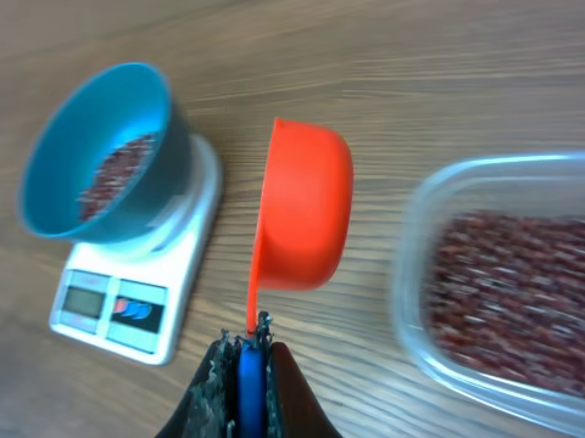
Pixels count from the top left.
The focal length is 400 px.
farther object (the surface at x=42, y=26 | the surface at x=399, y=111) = the surface at x=42, y=26
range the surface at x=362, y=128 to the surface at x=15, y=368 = 426 mm
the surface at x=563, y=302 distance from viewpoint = 211 mm
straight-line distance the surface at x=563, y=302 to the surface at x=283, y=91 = 293 mm
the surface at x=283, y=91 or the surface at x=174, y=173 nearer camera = the surface at x=174, y=173
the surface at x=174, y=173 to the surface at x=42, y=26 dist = 572 mm
